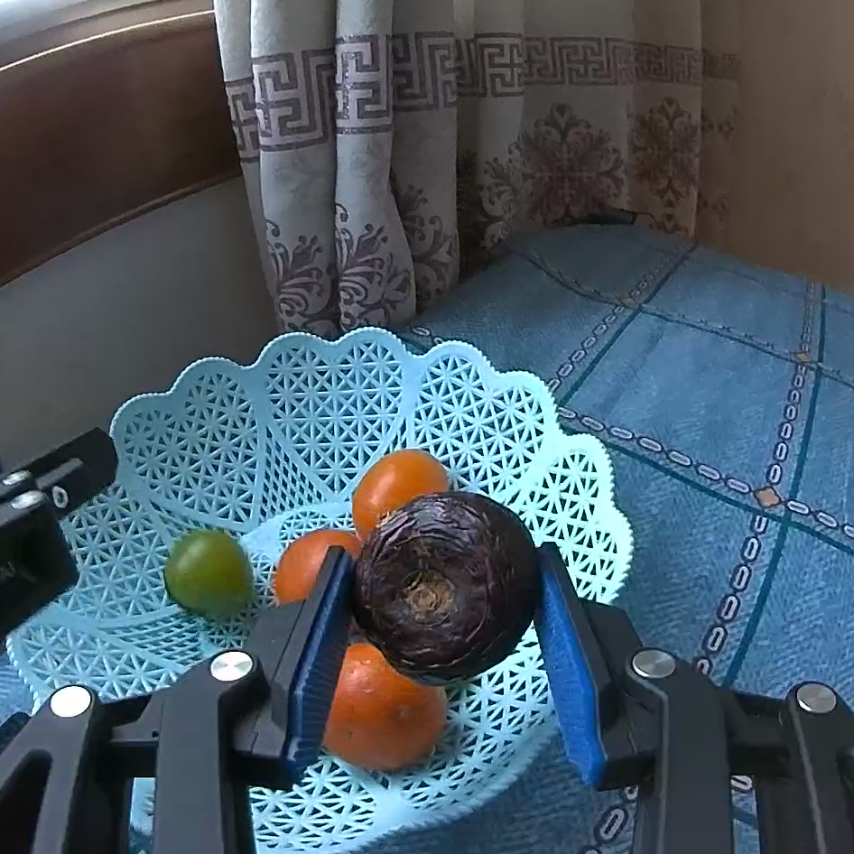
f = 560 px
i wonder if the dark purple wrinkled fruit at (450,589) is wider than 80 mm No
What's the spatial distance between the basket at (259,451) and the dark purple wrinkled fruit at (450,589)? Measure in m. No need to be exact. 0.17 m
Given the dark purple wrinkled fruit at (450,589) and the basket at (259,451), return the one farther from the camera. The basket
